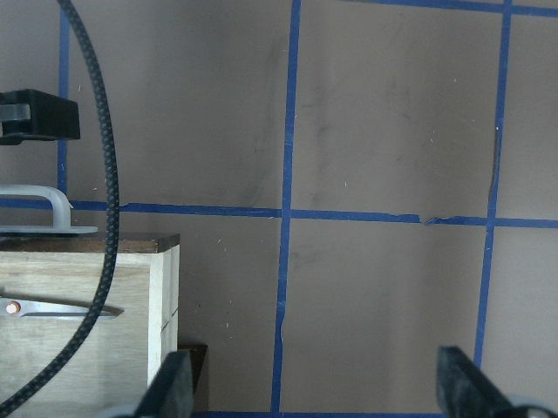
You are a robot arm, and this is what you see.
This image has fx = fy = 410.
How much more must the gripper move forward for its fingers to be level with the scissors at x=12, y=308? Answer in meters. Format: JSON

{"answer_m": 0.151}

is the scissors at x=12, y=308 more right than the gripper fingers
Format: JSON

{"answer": false}

